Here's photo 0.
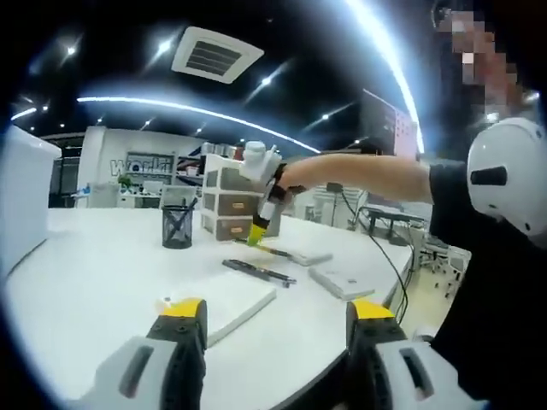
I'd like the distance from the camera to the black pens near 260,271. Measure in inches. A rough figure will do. approx. 12 in
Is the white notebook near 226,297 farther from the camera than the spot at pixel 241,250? no
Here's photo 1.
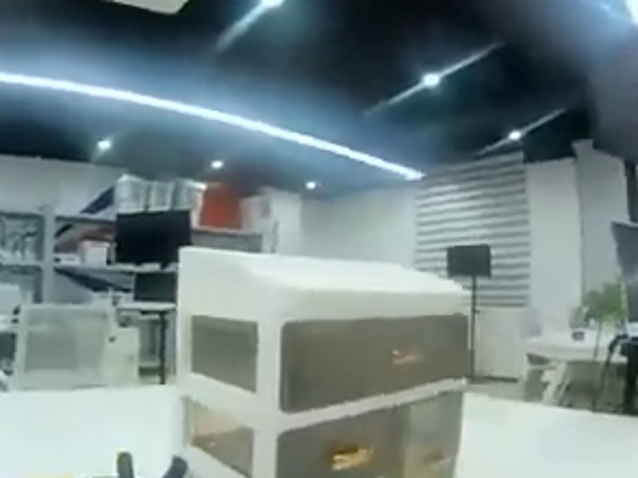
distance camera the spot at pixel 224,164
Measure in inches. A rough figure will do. approx. 224 in
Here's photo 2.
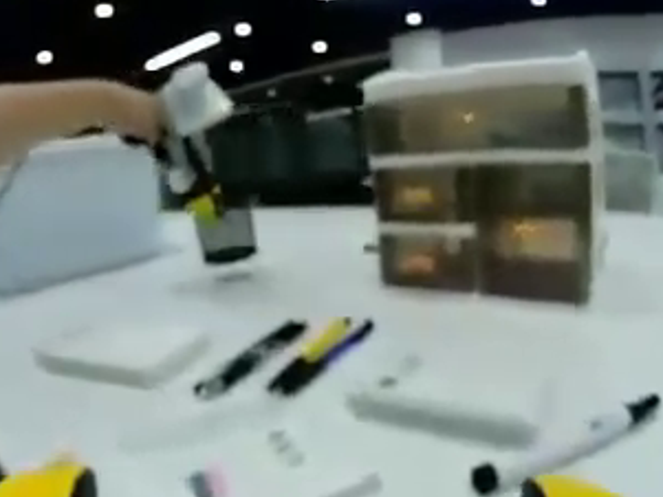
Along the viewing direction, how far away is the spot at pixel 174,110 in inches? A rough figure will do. approx. 19 in
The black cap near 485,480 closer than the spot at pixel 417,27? yes
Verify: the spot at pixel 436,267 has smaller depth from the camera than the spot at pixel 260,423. no
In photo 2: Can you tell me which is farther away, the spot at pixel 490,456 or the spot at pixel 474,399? the spot at pixel 474,399
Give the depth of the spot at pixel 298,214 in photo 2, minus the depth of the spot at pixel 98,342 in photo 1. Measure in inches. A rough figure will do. -17 in
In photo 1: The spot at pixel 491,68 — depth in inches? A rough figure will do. approx. 137 in
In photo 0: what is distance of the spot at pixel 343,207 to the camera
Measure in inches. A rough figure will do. approx. 199 in
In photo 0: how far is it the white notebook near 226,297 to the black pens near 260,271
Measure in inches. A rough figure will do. approx. 5 in
